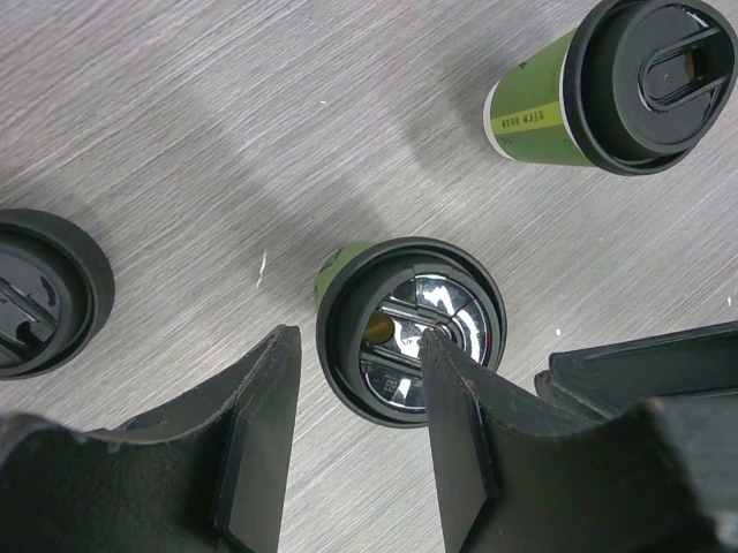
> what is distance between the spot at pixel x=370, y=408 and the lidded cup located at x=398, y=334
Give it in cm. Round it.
The distance is about 4 centimeters.
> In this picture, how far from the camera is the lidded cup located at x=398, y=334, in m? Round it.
It's 0.19 meters away.
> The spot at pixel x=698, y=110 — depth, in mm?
Depth: 217 millimeters.
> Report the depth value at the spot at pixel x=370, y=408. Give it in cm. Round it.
Around 20 centimeters.
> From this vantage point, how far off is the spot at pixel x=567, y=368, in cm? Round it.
Around 19 centimeters.
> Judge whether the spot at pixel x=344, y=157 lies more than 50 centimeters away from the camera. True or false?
False.
